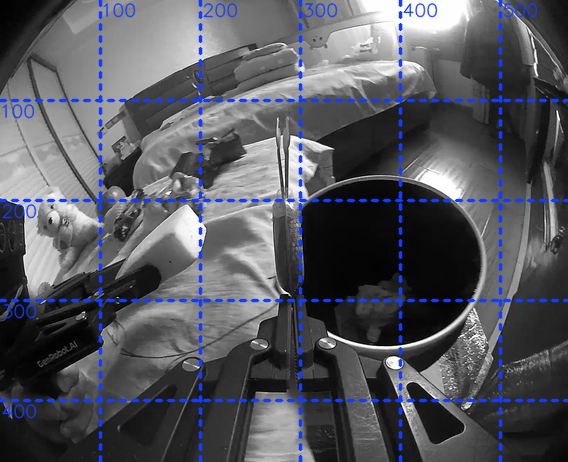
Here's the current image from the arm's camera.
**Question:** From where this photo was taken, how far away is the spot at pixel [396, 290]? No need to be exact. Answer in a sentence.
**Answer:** The depth of the spot at pixel [396, 290] is 29 cm.

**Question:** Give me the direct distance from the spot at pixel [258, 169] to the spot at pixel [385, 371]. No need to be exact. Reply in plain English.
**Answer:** Straight-line distance, the spot at pixel [258, 169] to the spot at pixel [385, 371]: 29 cm.

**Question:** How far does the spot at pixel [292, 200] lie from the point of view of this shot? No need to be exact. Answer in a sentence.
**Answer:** Judging by eye, the spot at pixel [292, 200] is 11 cm from the camera.

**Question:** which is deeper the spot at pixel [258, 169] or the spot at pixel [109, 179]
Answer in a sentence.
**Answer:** Between the spot at pixel [258, 169] and the spot at pixel [109, 179], the object deeper in the scene is the spot at pixel [109, 179].

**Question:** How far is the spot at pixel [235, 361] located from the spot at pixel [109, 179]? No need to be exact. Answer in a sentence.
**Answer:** The estimated distance from the spot at pixel [109, 179] to the spot at pixel [235, 361] is 238 cm.

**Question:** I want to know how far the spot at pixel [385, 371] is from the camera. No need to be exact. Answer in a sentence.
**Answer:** The estimated depth of the spot at pixel [385, 371] from the camera is 6 cm.

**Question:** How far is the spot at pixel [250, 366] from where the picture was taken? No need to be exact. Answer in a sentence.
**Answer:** From where the picture was taken, the spot at pixel [250, 366] is about 7 cm away.

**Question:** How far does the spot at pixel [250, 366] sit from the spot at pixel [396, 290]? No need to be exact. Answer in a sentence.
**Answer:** The Euclidean distance from the spot at pixel [396, 290] to the spot at pixel [250, 366] measures 28 cm.

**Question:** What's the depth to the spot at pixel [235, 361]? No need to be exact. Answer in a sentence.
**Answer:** Relative to the camera, the spot at pixel [235, 361] sits at a depth of 7 cm.

